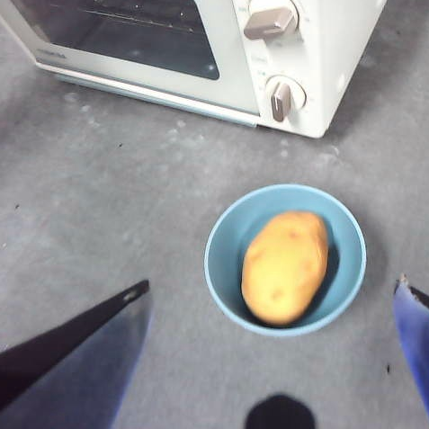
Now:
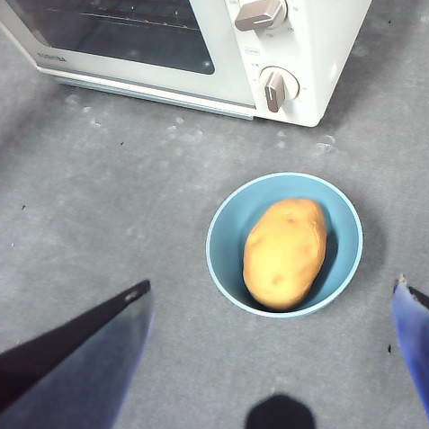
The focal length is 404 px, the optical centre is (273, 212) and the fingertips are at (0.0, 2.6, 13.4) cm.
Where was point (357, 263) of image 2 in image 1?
[358, 281]
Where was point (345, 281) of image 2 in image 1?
[346, 299]
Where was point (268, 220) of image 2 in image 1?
[269, 234]
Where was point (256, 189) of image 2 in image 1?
[258, 200]
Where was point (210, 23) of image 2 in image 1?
[218, 29]
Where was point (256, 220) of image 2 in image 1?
[257, 232]
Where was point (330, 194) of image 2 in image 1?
[333, 208]
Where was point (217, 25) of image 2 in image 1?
[224, 32]
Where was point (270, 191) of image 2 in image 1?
[271, 202]
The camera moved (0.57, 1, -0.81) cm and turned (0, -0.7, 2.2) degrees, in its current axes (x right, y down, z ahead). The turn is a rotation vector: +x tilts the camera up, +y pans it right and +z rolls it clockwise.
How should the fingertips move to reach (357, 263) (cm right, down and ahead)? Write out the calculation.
Match in image 1: (358, 281)
Lens distortion: small
Without the rotation = (358, 281) rotated by (0, 0.7, -2.2) degrees = (366, 278)
Parallax in y = 278 − 263 = 15 px
Pixels from centre = 278 − 212 = 66 px
Depth = (focal length × move down − pixels from centre × move ahead) ÷ parallax = (404 × 1 − 66 × (-0.81)) ÷ 15 = (404 − (-53.46)) ÷ 15 = 457.46 ÷ 15 = 30.5 cm
Right of the camera = (x − centre x) × depth ÷ focal length = (357 − 273) × 30.5 ÷ 404 = 6.3 cm
Down from the camera = (y − centre y) × depth ÷ focal length = (263 − 212) × 30.5 ÷ 404 = 3.9 cm
From the fingertips = (right, down, depth) − fingertips = (6.3, 3.9, 30.5) − (0.0, 2.6, 13.4) = (6.3, 1.3, 17.1) cm
Between the fingers? no
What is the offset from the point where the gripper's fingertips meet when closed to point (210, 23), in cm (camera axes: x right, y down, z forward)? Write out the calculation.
Match in image 1: (218, 29)
Lens distortion: small
Without the rotation = (218, 29) rotated by (0, 0.7, -2.2) degrees = (216, 31)
Parallax in y = 31 − 23 = 8 px, too small to triangulate
Depth ≈ 32.4 cm
Right of the camera ≈ -5.0 cm
Down from the camera ≈ -15.0 cm
From the fingertips = (right, down, depth) − fingertips = (-5.0, -15.0, 32.4) − (0.0, 2.6, 13.4) = (-5.0, -17.6, 19.0) cm
Between the fingers? no
